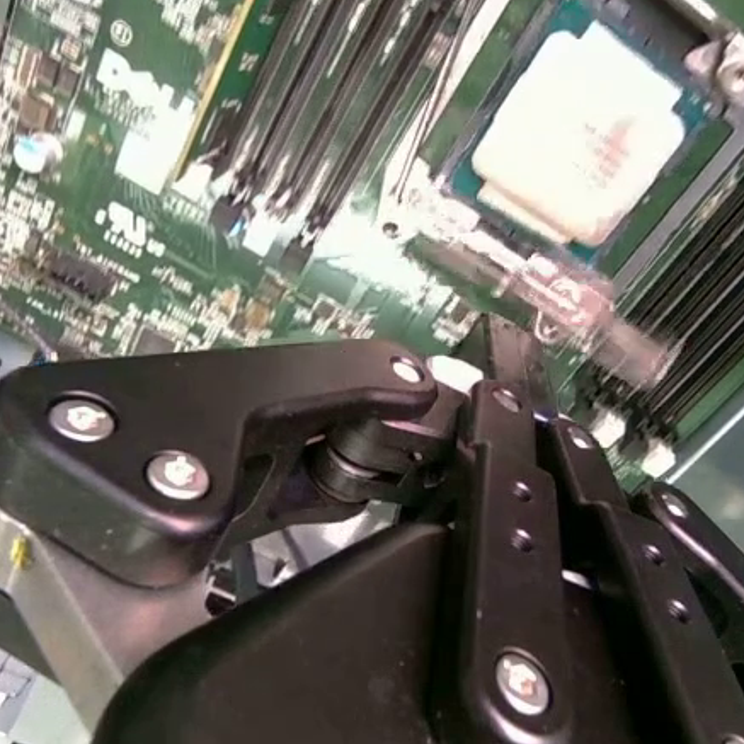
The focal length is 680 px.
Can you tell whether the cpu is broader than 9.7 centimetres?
No.
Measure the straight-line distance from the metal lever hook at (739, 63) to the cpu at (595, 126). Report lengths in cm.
3.7
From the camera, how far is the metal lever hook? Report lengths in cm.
16.4
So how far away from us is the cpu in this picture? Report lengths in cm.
17.0
